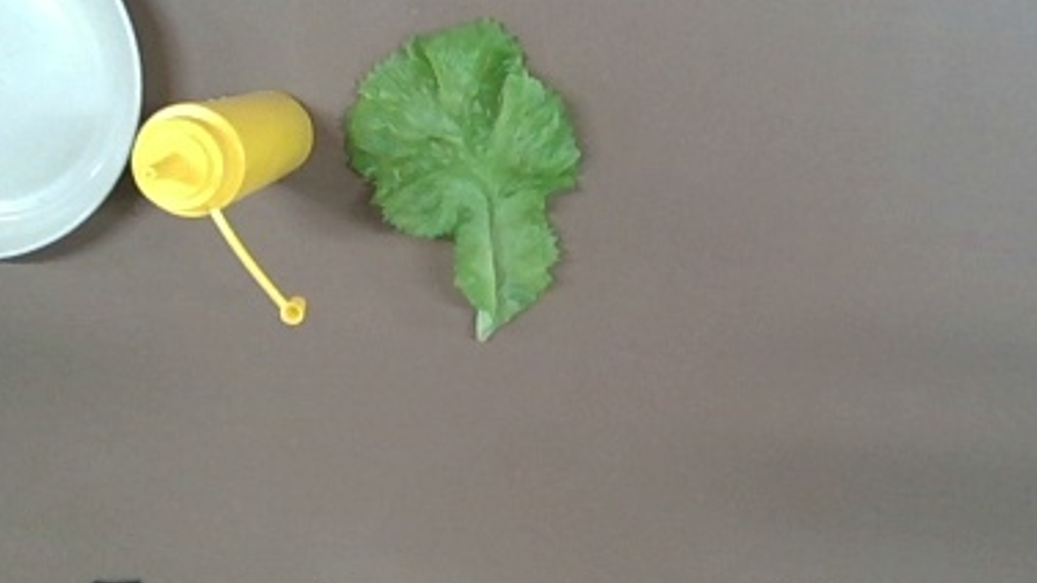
Query: A vertical partition drawn in the image halfway between the yellow squeeze bottle at (204,155) and the green lettuce leaf at (460,141) splits the picture in two. Which part holds the yellow squeeze bottle at (204,155): left or right?
Result: Left.
Query: If the green lettuce leaf at (460,141) were pushed straight away from the yellow squeeze bottle at (204,155), which way would it move from the camera's view, right or left?
Result: Right.
